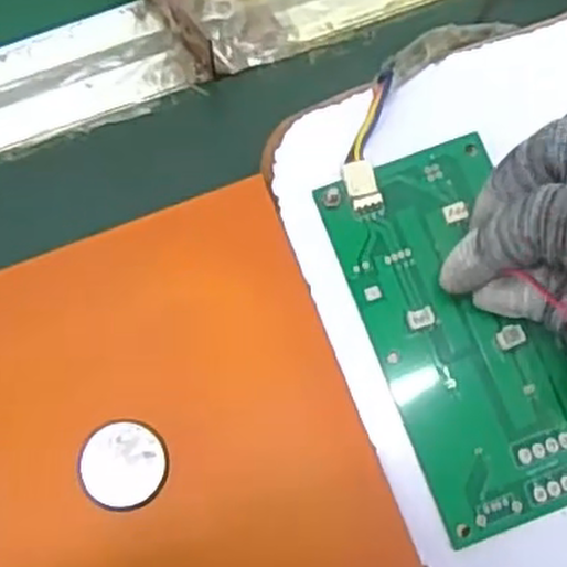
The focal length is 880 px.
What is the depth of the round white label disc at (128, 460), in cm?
29.4
